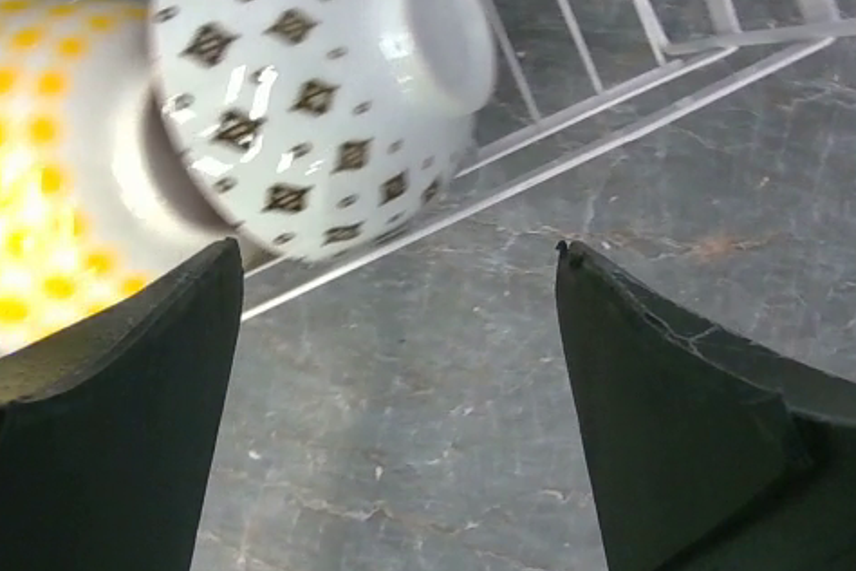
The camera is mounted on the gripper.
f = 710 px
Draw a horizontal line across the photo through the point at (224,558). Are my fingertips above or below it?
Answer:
above
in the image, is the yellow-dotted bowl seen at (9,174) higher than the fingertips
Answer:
yes
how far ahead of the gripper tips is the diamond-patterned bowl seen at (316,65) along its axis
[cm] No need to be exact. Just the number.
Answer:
5
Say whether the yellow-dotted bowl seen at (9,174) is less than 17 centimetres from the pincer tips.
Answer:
yes
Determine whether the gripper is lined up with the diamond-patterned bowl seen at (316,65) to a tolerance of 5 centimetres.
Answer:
yes
